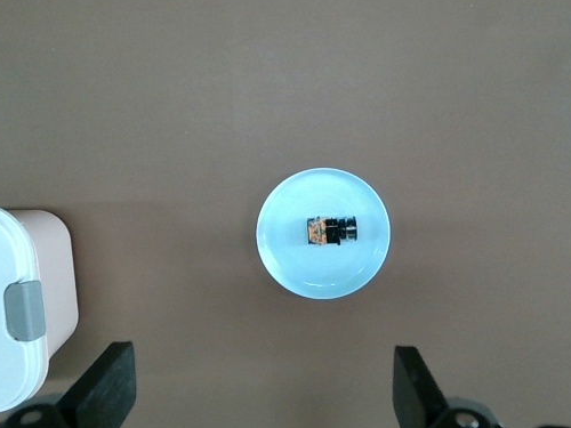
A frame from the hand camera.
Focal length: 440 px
Depth reading at the surface at 282,24? Measure in cm. Tell me briefly. -> In camera coordinates, the surface at 282,24 has a depth of 58.8 cm.
From this vantage point, how far off is the surface at 443,69? Measure in cm. Tell me briefly. -> The distance between the lens and the surface at 443,69 is 59.2 cm.
dist the surface at 314,280 to the surface at 354,174? Measure in cm. Tell me briefly. -> The estimated distance from the surface at 354,174 to the surface at 314,280 is 16.2 cm.
